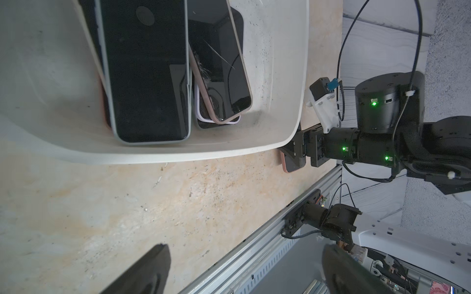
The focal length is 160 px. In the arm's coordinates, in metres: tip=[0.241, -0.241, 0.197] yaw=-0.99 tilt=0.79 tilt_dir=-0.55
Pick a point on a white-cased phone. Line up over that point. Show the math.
White-cased phone: at (201, 108)
Going straight down, the gripper lands at: (153, 177)
Error right in the picture ≈ 0.057 m
Error up in the picture ≈ 0.086 m
Picture right, in the arm's axes = (cos(yaw), sin(yaw)) = (cos(-0.99), sin(-0.99)) = (0.549, -0.836)
Picture up, in the arm's axes = (-sin(yaw), cos(yaw)) = (0.836, 0.549)
Move = error right × picture right + error up × picture up = 0.057 × (0.549, -0.836) + 0.086 × (0.836, 0.549) = (0.103, 0.000) m
Target = tip + move = (0.241, -0.241) + (0.103, 0.000) = (0.344, -0.241) m
Length of the move = √(0.103² + 0.000²) = 0.103 m
Lined up already (within 0.02 m)? 0.103 ≥ 0.02, so no
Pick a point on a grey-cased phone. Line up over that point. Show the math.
Grey-cased phone: at (148, 71)
Going straight down, the gripper lands at: (153, 177)
Error right in the picture ≈ -0.009 m
Error up in the picture ≈ 0.116 m
Picture right, in the arm's axes = (cos(yaw), sin(yaw)) = (cos(-0.99), sin(-0.99)) = (0.549, -0.836)
Picture up, in the arm's axes = (-sin(yaw), cos(yaw)) = (0.836, 0.549)
Move = error right × picture right + error up × picture up = -0.009 × (0.549, -0.836) + 0.116 × (0.836, 0.549) = (0.092, 0.071) m
Target = tip + move = (0.241, -0.241) + (0.092, 0.071) = (0.333, -0.170) m
Length of the move = √(0.092² + 0.071²) = 0.116 m
Lined up already (within 0.02 m)? 0.116 ≥ 0.02, so no
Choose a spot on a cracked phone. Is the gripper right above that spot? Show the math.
Cracked phone: at (219, 63)
Going straight down, the gripper lands at: (153, 177)
Error right in the picture ≈ 0.078 m
Error up in the picture ≈ 0.140 m
Picture right, in the arm's axes = (cos(yaw), sin(yaw)) = (cos(-0.99), sin(-0.99)) = (0.549, -0.836)
Picture up, in the arm's axes = (-sin(yaw), cos(yaw)) = (0.836, 0.549)
Move = error right × picture right + error up × picture up = 0.078 × (0.549, -0.836) + 0.140 × (0.836, 0.549) = (0.160, 0.012) m
Target = tip + move = (0.241, -0.241) + (0.160, 0.012) = (0.401, -0.229) m
Length of the move = √(0.160² + 0.012²) = 0.160 m
Lined up (within 0.02 m)? 0.160 ≥ 0.02, so no
